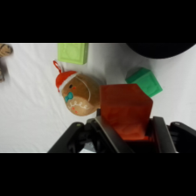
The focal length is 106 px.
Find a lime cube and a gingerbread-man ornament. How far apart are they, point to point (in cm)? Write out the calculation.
Lime cube: pixel (73, 52), depth ≈ 22.2 cm
Gingerbread-man ornament: pixel (76, 94), depth ≈ 22.2 cm
Gap across the image ≈ 8.7 cm
Depth gap = 22.2 - 22.2 = 0.0 cm
Total distance = sqrt(gap across the image^2 + depth gap^2) = sqrt(8.7^2 + 0.0^2) = 8.7 cm
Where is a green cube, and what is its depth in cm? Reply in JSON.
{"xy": [145, 81], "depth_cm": 23.3}
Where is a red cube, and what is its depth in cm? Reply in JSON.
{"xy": [126, 111], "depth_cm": 11.2}
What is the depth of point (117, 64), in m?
0.271
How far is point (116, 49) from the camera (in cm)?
25.9
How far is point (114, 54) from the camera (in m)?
0.264
